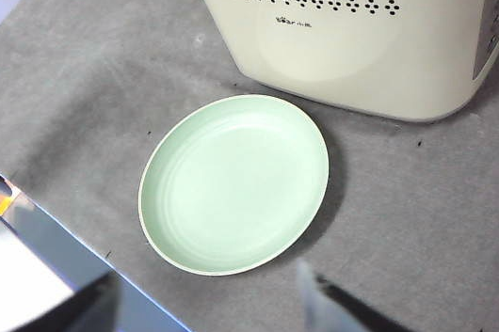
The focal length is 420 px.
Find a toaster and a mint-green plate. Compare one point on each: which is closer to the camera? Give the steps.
Toaster: at (401, 46), depth ≈ 30.5 cm
Mint-green plate: at (234, 181), depth ≈ 43.6 cm
Depths: 30.5 < 43.6
Answer: toaster
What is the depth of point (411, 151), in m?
0.382
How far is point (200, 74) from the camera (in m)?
0.536
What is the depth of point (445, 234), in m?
0.342
